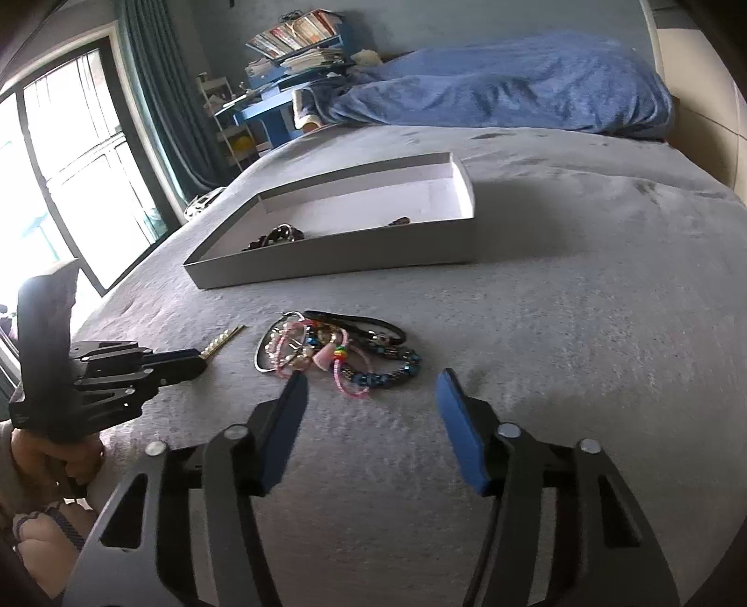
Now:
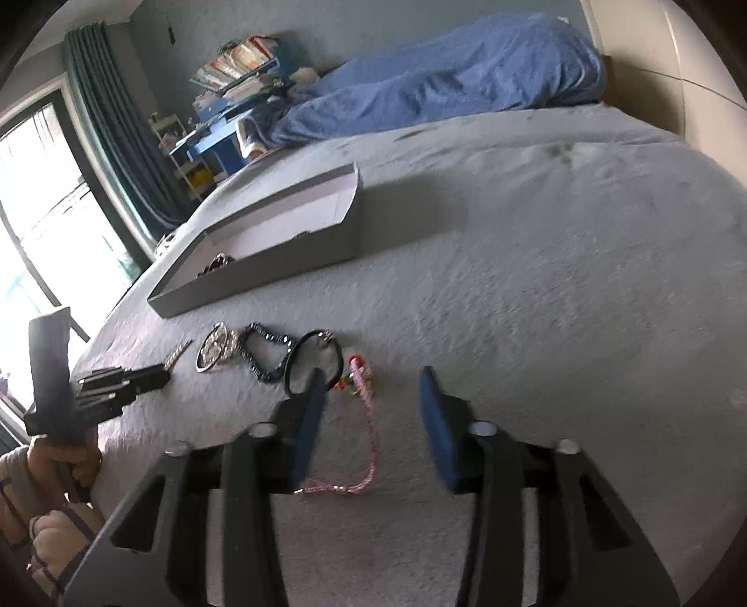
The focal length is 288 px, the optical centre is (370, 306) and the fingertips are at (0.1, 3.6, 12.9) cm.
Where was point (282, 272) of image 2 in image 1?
[373, 262]
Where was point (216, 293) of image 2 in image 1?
[278, 271]
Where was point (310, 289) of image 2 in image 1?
[418, 291]
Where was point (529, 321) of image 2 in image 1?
[662, 372]
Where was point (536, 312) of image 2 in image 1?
[666, 362]
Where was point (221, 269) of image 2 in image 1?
[288, 244]
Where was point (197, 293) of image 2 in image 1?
[250, 267]
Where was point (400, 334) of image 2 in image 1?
[551, 368]
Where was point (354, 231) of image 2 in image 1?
[469, 231]
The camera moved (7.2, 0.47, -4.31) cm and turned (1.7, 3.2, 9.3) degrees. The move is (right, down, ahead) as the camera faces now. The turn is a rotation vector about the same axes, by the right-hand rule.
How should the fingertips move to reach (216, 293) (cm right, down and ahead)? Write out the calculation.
Same point in image 1: (278, 271)
Lens distortion: too large to triangulate
Depth by eye ≈ 28.1 cm
Right of the camera ≈ -16.7 cm
Down from the camera ≈ -1.4 cm
Offset = (right, down, depth) − fingertips = (-16.7, -1.4, 28.1) − (0.1, 3.6, 12.9) = (-16.8, -5.0, 15.2) cm
Would closing now pinch that exact spot? no
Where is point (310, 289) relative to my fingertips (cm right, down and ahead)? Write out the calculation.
Same point in image 1: (418, 291)
Lens distortion: small
Without the rotation = (418, 291) rotated by (-1.7, -3.2, -9.3) degrees = (399, 293)
Parallax in x = 399 − 310 = 89 px
Pixels from centre = 399 − 370 = 29 px
Depth = (focal length × move right − pixels from centre × move ahead) ÷ parallax = (288 × 7.2 − 29 × (-4.31)) ÷ 89 = (2073.6 − (-124.99)) ÷ 89 = 2198.59 ÷ 89 = 24.7 cm
Right of the camera = (x − centre x) × depth ÷ focal length = (310 − 370) × 24.7 ÷ 288 = -5.1 cm
Down from the camera = (y − centre y) × depth ÷ focal length = (289 − 306) × 24.7 ÷ 288 = -1.5 cm
Offset = (right, down, depth) − fingertips = (-5.1, -1.5, 24.7) − (0.1, 3.6, 12.9) = (-5.2, -5.1, 11.8) cm
Would closing now pinch that exact spot? no
